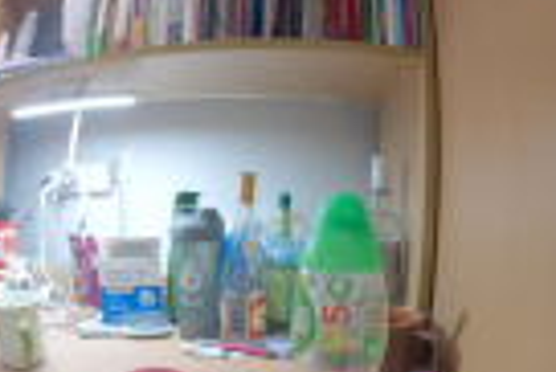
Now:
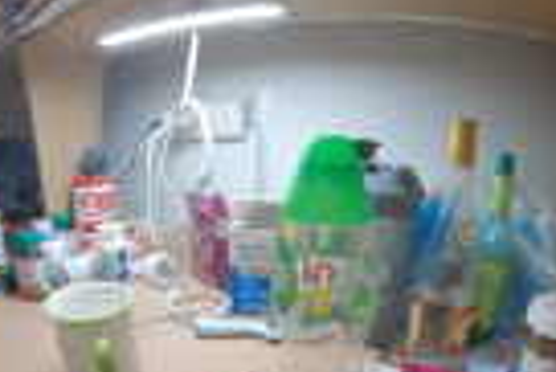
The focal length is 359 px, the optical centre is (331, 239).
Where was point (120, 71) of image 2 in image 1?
[20, 132]
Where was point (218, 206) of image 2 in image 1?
[91, 244]
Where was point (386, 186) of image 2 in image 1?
[195, 221]
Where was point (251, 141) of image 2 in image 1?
[115, 193]
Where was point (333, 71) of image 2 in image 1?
[176, 137]
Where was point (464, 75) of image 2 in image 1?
[276, 135]
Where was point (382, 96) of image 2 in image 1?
[213, 155]
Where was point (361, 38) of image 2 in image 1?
[199, 109]
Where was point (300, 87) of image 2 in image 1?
[152, 150]
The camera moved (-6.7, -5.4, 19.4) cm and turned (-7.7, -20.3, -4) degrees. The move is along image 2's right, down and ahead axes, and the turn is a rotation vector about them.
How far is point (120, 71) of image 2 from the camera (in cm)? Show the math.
In image 1: (20, 132)
Lens distortion: too large to triangulate
Estimated depth ≈ 71.9 cm
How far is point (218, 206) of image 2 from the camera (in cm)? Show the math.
In image 1: (91, 244)
Lens distortion: too large to triangulate
Estimated depth ≈ 51.1 cm
